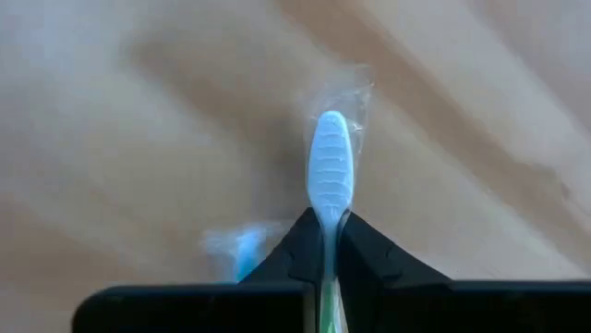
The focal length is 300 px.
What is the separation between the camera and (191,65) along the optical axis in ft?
0.299

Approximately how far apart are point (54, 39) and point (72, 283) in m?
0.079

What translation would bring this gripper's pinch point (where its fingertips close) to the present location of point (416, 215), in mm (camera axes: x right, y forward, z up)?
(32, 1, 0)

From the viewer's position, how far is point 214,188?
0.328 ft

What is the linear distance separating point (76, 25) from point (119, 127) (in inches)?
1.21

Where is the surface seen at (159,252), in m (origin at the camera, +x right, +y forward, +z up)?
(-0.049, 0.103, -0.030)

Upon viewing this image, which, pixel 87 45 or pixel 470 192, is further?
pixel 470 192

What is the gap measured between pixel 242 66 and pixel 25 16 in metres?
0.062

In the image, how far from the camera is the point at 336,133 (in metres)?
0.098

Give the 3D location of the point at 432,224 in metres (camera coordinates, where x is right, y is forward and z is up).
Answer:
(0.049, 0.112, -0.022)

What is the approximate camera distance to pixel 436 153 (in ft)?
0.349

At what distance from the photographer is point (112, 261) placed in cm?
10.1

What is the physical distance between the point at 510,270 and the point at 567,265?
2.6 centimetres

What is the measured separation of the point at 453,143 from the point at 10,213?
150 millimetres

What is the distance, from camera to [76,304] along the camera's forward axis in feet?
0.338

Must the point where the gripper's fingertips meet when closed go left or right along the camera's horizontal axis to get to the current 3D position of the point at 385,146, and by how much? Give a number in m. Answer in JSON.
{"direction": "right", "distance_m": 0.019}

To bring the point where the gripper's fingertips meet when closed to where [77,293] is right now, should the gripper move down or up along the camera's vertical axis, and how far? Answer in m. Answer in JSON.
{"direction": "down", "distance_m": 0.026}

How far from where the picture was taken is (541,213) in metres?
0.116

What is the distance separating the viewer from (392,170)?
10.6cm

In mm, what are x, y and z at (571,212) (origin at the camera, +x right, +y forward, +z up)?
(107, 117, -19)

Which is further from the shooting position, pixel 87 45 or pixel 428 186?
pixel 428 186

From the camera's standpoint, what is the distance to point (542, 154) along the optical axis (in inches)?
4.36

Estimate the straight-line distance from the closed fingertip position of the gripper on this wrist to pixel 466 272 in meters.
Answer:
0.061

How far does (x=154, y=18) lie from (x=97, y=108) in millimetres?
33
